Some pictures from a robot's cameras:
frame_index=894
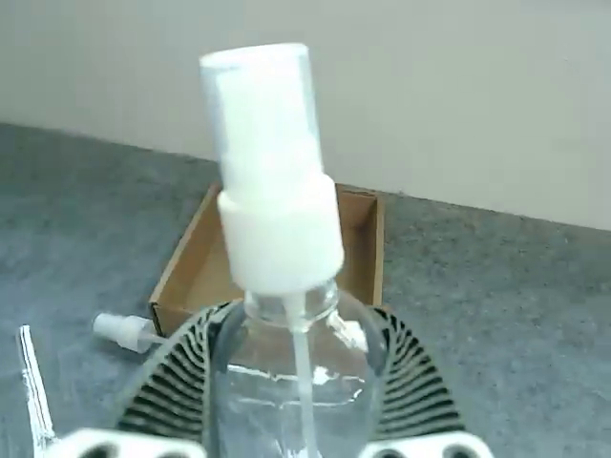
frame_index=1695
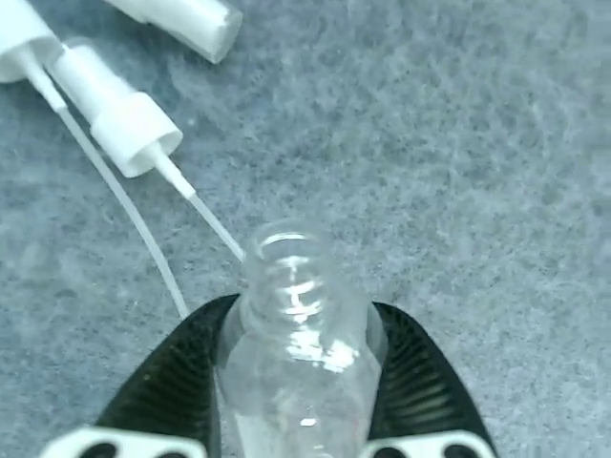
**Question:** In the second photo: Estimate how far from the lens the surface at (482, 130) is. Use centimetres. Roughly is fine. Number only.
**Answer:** 15

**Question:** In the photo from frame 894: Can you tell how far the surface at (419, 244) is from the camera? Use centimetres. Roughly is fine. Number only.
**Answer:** 41

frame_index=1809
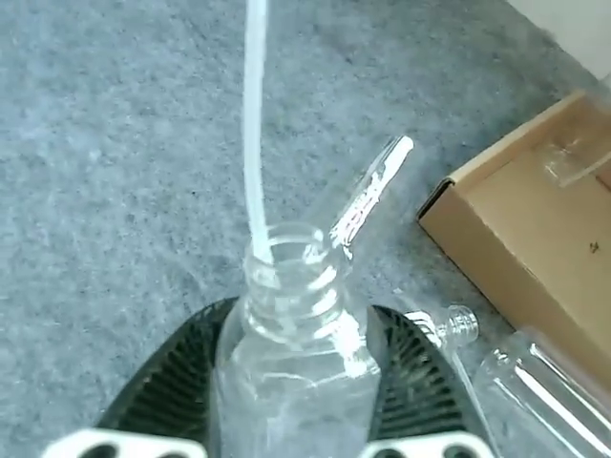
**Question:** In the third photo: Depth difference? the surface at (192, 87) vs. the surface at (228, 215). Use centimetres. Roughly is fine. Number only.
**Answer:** 4

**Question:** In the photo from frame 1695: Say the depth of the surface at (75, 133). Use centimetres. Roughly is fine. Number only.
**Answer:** 15

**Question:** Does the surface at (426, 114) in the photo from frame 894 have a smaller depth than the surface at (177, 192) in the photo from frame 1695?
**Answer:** no

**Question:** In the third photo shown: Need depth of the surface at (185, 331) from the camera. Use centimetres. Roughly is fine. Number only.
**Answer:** 10

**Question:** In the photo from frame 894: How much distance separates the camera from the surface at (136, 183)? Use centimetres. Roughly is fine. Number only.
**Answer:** 46

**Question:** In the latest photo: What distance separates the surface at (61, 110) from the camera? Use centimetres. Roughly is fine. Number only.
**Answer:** 24

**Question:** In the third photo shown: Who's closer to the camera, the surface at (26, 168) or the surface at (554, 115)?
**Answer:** surface at (26, 168)

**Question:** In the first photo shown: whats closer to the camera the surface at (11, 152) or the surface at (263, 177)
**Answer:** surface at (263, 177)

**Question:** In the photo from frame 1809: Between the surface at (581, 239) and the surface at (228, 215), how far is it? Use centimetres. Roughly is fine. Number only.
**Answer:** 22

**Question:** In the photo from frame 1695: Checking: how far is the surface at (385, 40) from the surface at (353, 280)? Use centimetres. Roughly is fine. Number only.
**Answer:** 9

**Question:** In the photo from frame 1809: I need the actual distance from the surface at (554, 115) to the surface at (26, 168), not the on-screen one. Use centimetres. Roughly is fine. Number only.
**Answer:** 31

